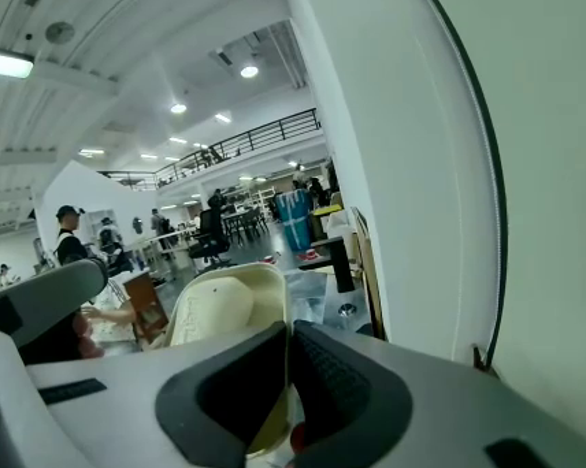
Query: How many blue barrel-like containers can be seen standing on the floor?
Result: One
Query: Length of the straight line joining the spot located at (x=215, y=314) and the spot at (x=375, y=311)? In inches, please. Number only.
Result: 19.6
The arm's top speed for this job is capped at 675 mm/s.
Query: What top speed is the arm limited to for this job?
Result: 675 mm/s
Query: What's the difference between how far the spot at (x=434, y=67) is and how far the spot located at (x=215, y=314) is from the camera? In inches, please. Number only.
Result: 4.7
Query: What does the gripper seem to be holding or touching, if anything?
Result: Apparently a cream-coloured dish or tray
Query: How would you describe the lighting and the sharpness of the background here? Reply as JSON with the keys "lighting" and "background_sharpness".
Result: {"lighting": "bright indoor ceiling lights", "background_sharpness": "somewhat soft"}
